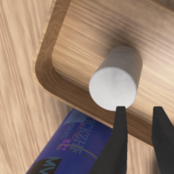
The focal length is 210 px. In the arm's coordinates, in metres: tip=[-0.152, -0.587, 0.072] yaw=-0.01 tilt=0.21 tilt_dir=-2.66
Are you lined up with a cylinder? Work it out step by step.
Cylinder: pixel (116, 78)
Where the gripper would land: (147, 67)
Gap right in the image ≈ -0.021 m
Gap up in the image ≈ 0.013 m (as if seen from straight overhead; perspective puts the point's pixel below the landing spot)
Image right, in the arm's axes = (cos(yaw), sin(yaw)) = (cos(-0.01), sin(-0.01)) = (1.000, -0.010)
Image up, in the arm's axes = (-sin(yaw), cos(yaw)) = (0.010, 1.000)
Move = gap right × image right + gap up × image up = -0.021 × (1.000, -0.010) + 0.013 × (0.010, 1.000) = (-0.021, 0.013) m
Target = tip + move = (-0.152, -0.587) + (-0.021, 0.013) = (-0.173, -0.574) m
Length of the move = √((-0.021)² + 0.013²) = 0.025 m
Lined up (within 0.02 m)? 0.025 ≥ 0.02, so no
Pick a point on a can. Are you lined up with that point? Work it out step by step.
Can: pixel (73, 146)
Where the gripper would land: (147, 67)
Gap right in the image ≈ -0.058 m
Gap up in the image ≈ -0.053 m
Image right, in the arm's axes = (cos(yaw), sin(yaw)) = (cos(-0.01), sin(-0.01)) = (1.000, -0.010)
Image up, in the arm's axes = (-sin(yaw), cos(yaw)) = (0.010, 1.000)
Move = gap right × image right + gap up × image up = -0.058 × (1.000, -0.010) + (-0.053) × (0.010, 1.000) = (-0.059, -0.052) m
Target = tip + move = (-0.152, -0.587) + (-0.059, -0.052) = (-0.211, -0.639) m
Length of the move = √((-0.059)² + (-0.052)²) = 0.079 m
Lined up (within 0.02 m)? 0.079 ≥ 0.02, so no
